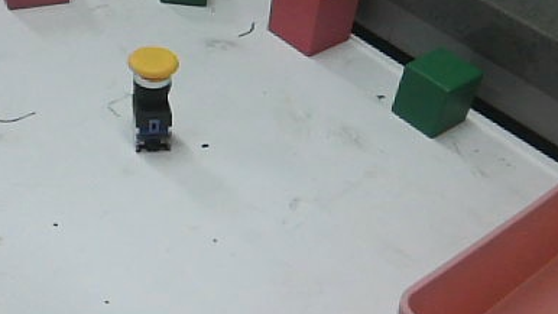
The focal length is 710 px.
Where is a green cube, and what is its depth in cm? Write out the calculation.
Position in the image: (438, 86)
Edge pixels: (403, 73), (467, 110)
Apparent size = √((467 - 403)² + (110 - 73)²) = 74 px
Real size ≈ 6.6 cm
Distance from the camera = focal length × real size / apparent size = 710 × 6.6 / 74 = 63.3 cm
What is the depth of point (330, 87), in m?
0.663
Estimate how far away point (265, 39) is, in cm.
70.6
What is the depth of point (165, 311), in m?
0.479
